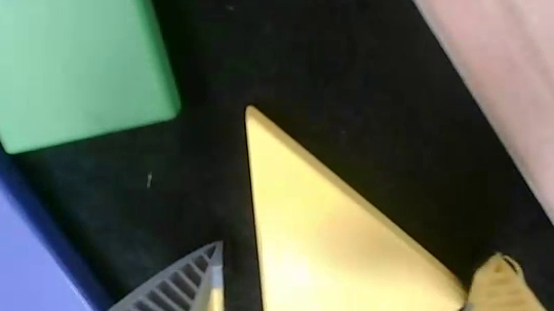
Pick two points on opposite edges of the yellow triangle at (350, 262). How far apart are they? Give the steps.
Physical span ≈ 4.0 cm
Opposite edges: (260, 270), (431, 255)
Apparent span = √((431 - 260)² + (270 - 255)²) = 172 px
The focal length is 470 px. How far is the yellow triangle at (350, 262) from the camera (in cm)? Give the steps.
Depth = focal length · physical span / apparent span = 470 · 4.0 / 172 = 10.9 cm
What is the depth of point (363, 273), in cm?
11.0
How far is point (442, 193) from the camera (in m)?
0.103
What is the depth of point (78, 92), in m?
0.086
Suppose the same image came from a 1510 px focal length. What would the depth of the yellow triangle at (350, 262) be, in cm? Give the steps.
Depth = focal length · physical span / apparent span = 1510 · 4.0 / 172 = 35.1 cm
